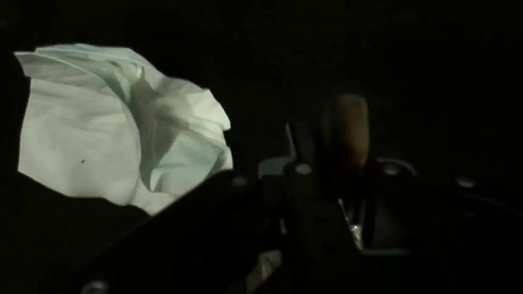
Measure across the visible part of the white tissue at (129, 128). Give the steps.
Physical size ≈ 14.4 cm
Edges: (21, 131), (229, 126)
Size in pixels = √((229 - 21)² + (131 - 126)²) = 208 px
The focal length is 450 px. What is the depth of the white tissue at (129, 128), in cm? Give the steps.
Depth = focal length · physical size / size in pixels = 450 · 14.4 / 208 = 31.2 cm
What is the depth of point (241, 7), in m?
0.29
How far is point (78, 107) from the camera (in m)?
0.30
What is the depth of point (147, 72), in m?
0.26
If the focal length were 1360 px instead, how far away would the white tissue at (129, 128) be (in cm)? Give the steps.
Depth = focal length · physical size / size in pixels = 1360 · 14.4 / 208 = 94.2 cm
